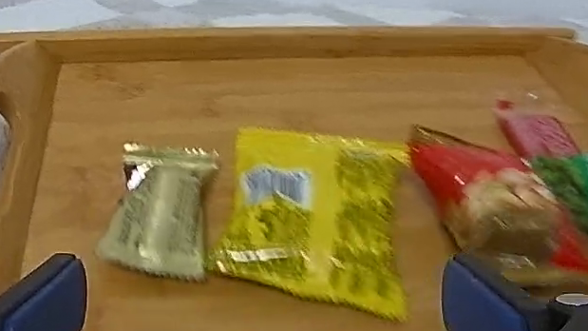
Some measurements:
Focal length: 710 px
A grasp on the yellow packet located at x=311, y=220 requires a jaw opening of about 2.5 in.
